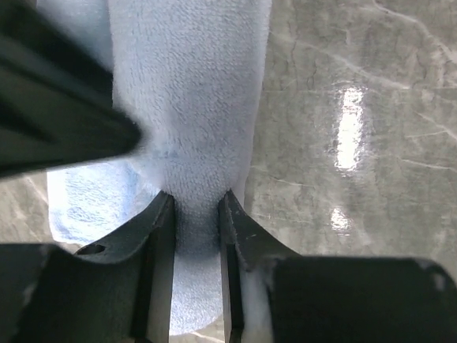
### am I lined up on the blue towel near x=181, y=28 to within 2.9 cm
No

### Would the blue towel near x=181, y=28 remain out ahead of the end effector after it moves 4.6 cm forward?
No

